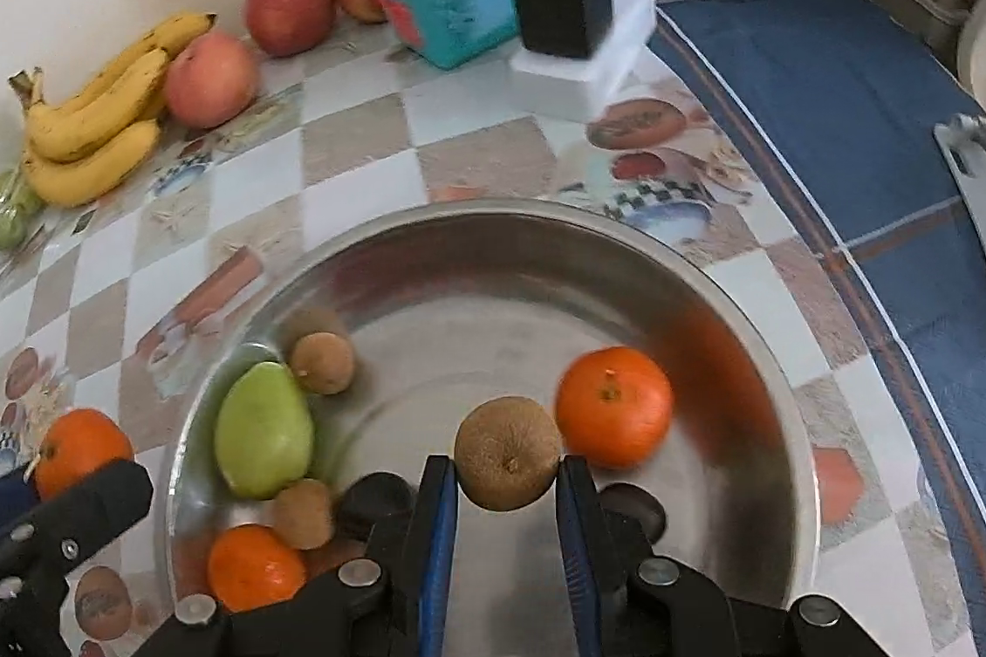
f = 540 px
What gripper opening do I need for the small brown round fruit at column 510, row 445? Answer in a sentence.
The span of the small brown round fruit at column 510, row 445 from edge to edge is 0.024 meters.

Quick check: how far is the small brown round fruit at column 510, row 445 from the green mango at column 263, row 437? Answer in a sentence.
From the small brown round fruit at column 510, row 445 to the green mango at column 263, row 437 it is 0.112 meters.

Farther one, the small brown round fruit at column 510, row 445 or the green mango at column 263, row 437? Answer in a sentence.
Of the small brown round fruit at column 510, row 445 and the green mango at column 263, row 437, the more remote from the camera is the green mango.

